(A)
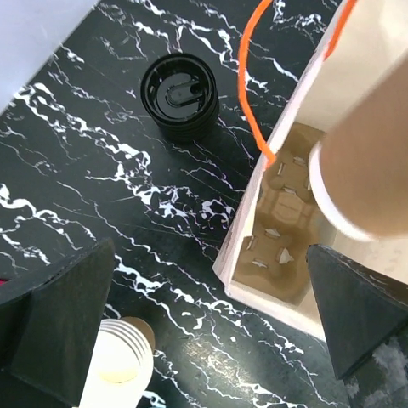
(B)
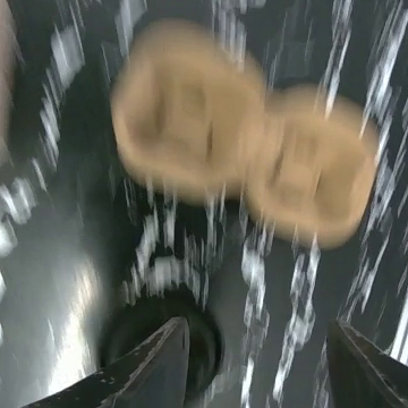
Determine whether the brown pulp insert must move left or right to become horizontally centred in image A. left
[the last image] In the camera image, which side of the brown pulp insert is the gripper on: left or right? left
